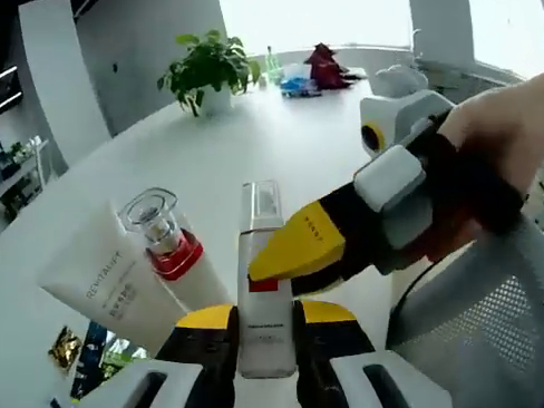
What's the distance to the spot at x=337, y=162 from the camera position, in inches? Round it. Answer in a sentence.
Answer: Its depth is about 18 inches.
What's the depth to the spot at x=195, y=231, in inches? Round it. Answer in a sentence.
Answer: Its depth is about 14 inches.
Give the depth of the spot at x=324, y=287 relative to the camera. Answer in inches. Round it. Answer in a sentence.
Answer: That's 5 inches.
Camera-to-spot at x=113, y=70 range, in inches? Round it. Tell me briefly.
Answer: Estimated at 93 inches.
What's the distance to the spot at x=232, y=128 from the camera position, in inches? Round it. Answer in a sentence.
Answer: It's roughly 28 inches from the lens.
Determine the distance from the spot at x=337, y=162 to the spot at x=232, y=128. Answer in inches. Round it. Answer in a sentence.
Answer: It's about 15 inches.
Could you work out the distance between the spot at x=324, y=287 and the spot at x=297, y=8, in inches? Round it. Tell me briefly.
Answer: Somewhere around 95 inches.
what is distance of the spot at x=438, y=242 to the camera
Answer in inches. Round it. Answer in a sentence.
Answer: The camera is 5 inches from the spot at x=438, y=242.
